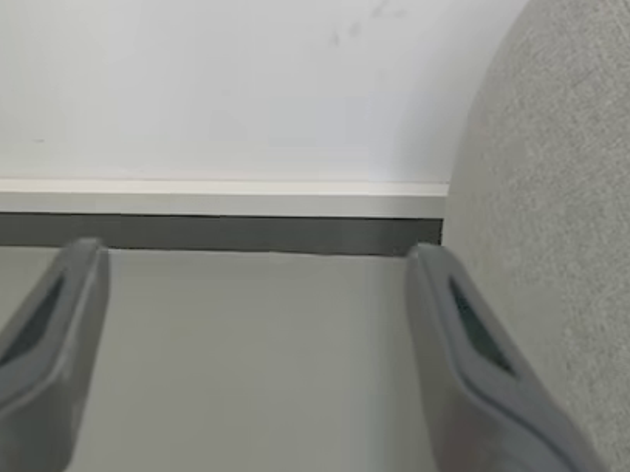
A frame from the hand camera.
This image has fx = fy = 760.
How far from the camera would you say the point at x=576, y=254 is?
About 0.224 m from the camera.
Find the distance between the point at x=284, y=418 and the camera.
Roughly 0.518 m from the viewpoint.
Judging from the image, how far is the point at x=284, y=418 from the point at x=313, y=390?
Estimated: 0.030 m.
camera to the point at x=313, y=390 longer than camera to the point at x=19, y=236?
nope
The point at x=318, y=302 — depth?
Estimated at 0.593 m.
